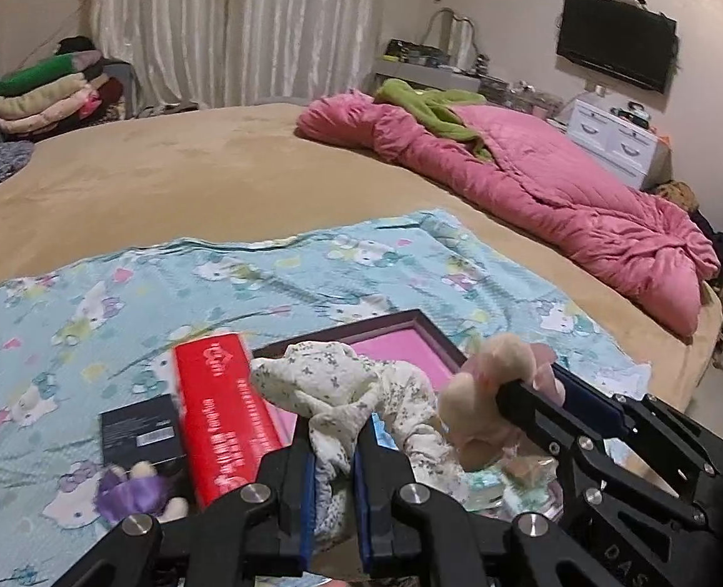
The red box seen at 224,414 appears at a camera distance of 27 centimetres.
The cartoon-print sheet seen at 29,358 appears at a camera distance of 35 centimetres.
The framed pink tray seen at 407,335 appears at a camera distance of 49 centimetres.
